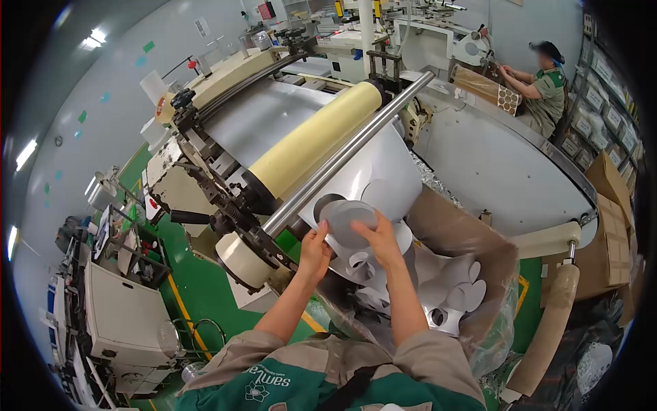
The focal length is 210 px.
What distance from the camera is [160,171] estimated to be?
1.396 feet

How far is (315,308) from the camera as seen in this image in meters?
1.225

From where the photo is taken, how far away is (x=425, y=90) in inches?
21.75

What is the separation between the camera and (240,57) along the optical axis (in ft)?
2.326

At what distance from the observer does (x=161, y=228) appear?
6.697 feet

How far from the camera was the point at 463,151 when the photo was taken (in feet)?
1.970

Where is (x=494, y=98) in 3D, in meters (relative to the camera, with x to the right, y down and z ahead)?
(1.222, -0.803, 1.046)

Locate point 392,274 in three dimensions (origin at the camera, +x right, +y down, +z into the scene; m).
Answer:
(0.118, 0.127, 0.371)

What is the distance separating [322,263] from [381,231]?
128mm

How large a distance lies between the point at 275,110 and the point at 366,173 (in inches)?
14.23

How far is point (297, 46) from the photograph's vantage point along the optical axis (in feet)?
1.659

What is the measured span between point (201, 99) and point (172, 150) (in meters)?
0.198

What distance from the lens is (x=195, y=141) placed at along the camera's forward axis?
0.365m

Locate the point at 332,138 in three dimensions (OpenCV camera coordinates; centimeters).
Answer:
(0.6, -13.9, 41.3)

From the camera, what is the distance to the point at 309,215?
1.400 ft
